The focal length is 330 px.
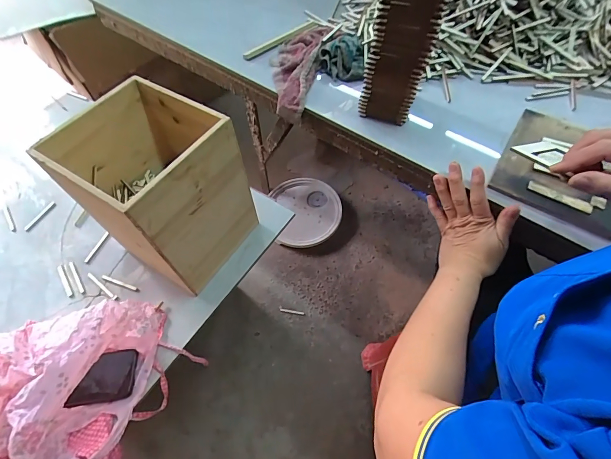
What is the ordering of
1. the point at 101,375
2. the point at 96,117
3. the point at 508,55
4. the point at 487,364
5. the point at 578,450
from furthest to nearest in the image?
the point at 101,375 > the point at 508,55 > the point at 96,117 > the point at 487,364 > the point at 578,450

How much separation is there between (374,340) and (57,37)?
1.39 meters

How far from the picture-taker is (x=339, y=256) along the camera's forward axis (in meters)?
1.19

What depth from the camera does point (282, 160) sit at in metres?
1.41

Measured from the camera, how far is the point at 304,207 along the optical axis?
1.28 m

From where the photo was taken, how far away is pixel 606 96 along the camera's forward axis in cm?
55.7

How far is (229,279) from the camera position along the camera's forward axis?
66.5 cm

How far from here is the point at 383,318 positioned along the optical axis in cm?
106.3

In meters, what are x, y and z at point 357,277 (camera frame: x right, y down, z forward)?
(0.182, 0.165, 1.144)

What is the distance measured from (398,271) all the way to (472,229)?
71.8cm

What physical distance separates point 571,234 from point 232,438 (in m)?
0.93

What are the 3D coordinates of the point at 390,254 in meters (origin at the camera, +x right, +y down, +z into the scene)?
(0.304, 0.088, 1.176)

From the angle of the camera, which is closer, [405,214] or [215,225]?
[215,225]

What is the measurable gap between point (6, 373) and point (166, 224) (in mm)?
294

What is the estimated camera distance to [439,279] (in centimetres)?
43.6

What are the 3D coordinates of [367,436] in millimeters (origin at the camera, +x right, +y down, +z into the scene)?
(170, 566, 911)

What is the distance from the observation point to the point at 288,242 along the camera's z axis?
118.7cm

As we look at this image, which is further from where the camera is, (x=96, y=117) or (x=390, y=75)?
(x=96, y=117)

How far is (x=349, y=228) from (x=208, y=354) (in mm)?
633

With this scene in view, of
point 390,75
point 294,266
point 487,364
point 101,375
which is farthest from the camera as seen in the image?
point 294,266

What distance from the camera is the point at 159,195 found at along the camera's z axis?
0.45 metres

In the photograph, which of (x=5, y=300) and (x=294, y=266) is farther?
(x=294, y=266)

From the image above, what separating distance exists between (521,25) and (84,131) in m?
0.75
